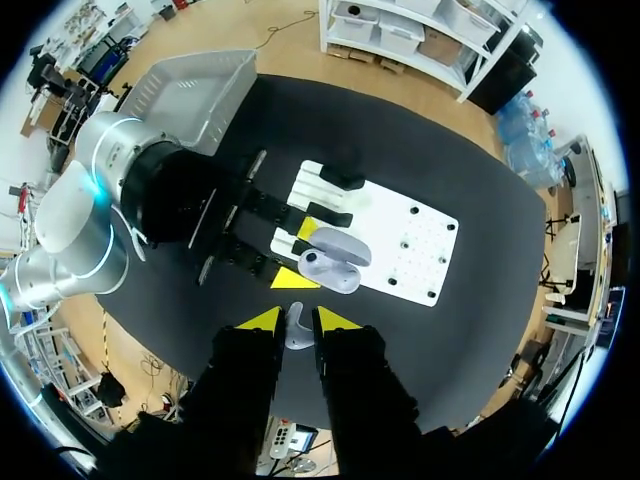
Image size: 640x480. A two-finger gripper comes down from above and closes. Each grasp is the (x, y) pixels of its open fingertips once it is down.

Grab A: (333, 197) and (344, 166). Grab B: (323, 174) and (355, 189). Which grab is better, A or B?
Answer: A

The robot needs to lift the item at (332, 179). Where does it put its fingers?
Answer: [[335, 195], [345, 169]]

